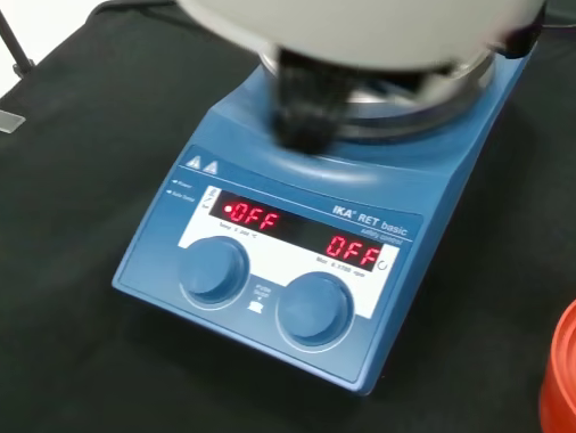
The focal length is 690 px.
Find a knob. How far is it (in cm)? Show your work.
Location: (315, 309)
Edges: (281, 326), (348, 293)
Span in the image = sqrt((348 - 281)**2 + (326 - 293)**2) = 75 px
Real span ~ 3.8 cm
Distance = focal length * real span / span in the image = 690 * 3.8 / 75 = 35.0 cm
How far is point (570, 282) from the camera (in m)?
0.389
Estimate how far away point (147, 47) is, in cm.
59.8
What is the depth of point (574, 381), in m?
0.311
